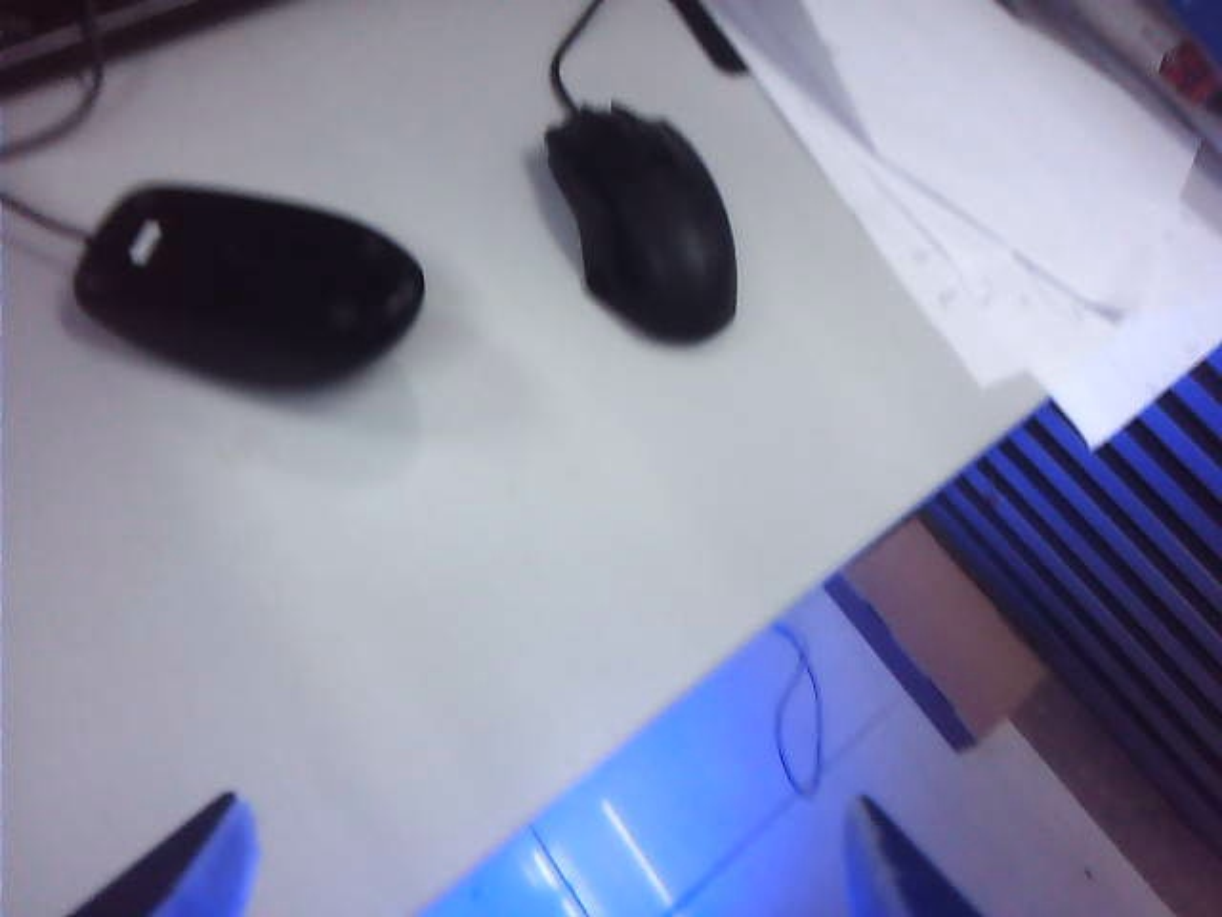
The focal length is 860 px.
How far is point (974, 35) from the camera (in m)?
0.530
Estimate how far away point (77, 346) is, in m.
0.285
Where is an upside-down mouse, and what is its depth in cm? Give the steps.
Pixel: (251, 285)
Edges: (84, 247), (406, 330)
Size in pixels = √((406 - 84)² + (330 - 247)²) = 333 px
True size ≈ 10.5 cm
Depth = focal length · true size / size in pixels = 860 · 10.5 / 333 = 27.1 cm
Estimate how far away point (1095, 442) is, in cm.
39.3
